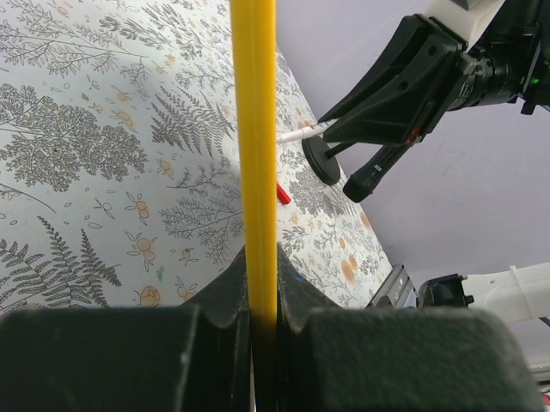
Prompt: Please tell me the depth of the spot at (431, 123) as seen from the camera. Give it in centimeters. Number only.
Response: 31.1

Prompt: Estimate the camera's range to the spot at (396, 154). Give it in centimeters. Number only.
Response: 56.5

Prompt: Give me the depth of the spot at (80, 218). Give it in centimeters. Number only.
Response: 24.3

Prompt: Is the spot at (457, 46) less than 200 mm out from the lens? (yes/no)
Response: no

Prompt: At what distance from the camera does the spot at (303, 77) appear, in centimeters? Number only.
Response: 84.5

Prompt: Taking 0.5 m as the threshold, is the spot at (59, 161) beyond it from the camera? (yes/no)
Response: no

